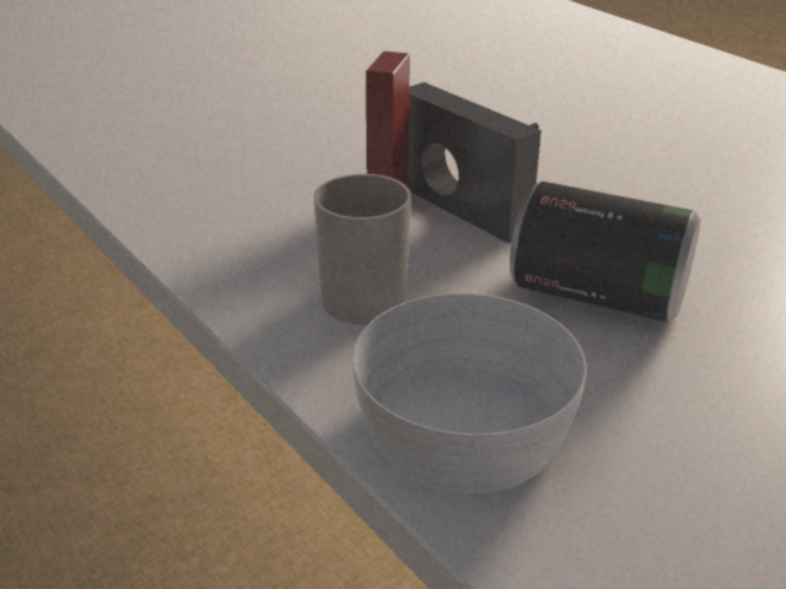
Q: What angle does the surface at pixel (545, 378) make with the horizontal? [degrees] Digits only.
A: 73
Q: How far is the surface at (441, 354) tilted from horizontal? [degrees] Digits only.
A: 72
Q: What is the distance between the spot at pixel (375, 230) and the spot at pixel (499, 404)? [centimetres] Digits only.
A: 13
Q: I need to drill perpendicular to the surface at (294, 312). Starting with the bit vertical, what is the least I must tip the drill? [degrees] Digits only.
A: 0
